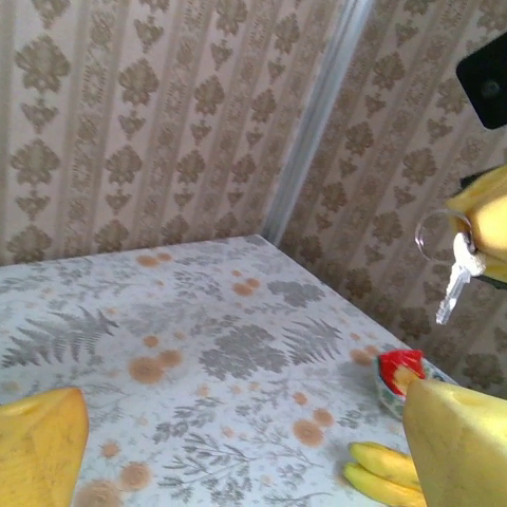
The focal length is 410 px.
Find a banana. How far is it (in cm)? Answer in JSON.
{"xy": [382, 459], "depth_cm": 44.5}
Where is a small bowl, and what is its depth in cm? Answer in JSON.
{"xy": [394, 401], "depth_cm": 55.9}
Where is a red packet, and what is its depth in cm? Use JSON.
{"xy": [400, 367], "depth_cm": 61.1}
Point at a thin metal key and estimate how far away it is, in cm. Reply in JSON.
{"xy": [469, 264], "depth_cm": 15.6}
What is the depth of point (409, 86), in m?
0.769
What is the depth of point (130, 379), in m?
0.508
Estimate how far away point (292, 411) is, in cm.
54.4
